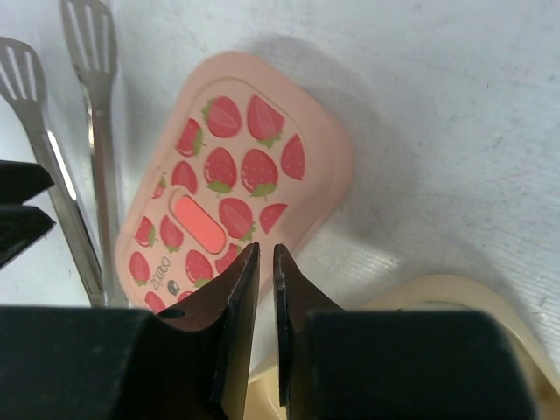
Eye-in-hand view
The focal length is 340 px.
Question: i need the depth for pixel (514,260)
Use a full sentence.
Answer: Seen from the camera, pixel (514,260) lies at a depth of 176 mm.

Question: Pixel (59,289) closer than 510 mm to the lens?
Answer: Yes

Question: hey which is further back, pixel (145,108) or pixel (187,185)
Use a full sentence.
Answer: Of the pair pixel (145,108) and pixel (187,185), the one farther out is pixel (145,108).

Question: What is the depth value of pixel (167,279)? Use a full sentence.
Answer: Relative to the camera, pixel (167,279) sits at a depth of 222 mm.

Question: Between pixel (285,156) and pixel (192,163), which is further from where the shot was taken? Use a full sentence.
Answer: Comparing pixel (192,163) with pixel (285,156), the object at greater depth is pixel (192,163).

